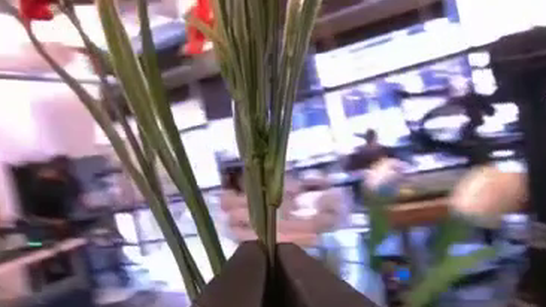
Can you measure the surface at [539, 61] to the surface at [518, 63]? The surface at [539, 61] and the surface at [518, 63] are 0.9 in apart.
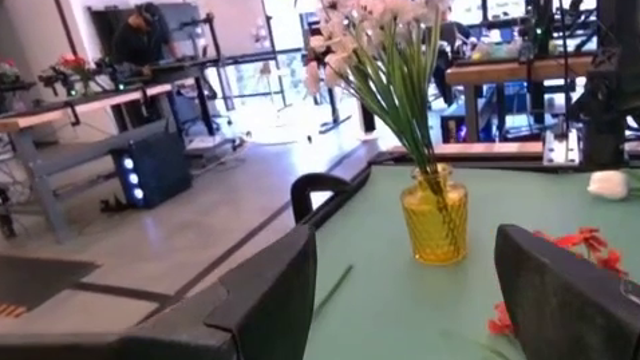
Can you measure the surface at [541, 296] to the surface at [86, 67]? The surface at [541, 296] and the surface at [86, 67] are 158.4 in apart.
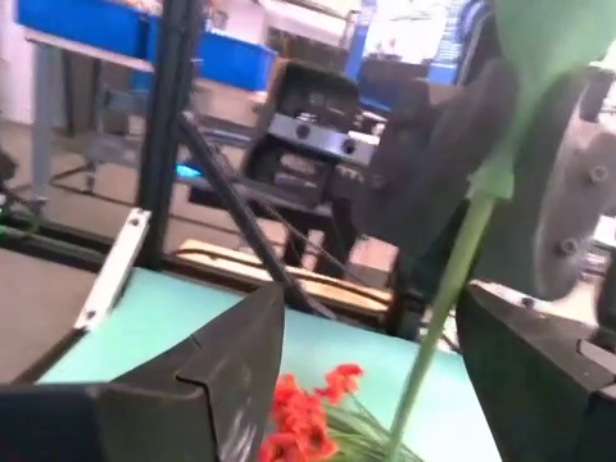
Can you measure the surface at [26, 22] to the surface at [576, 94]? The surface at [26, 22] and the surface at [576, 94] are 91.7 in apart.
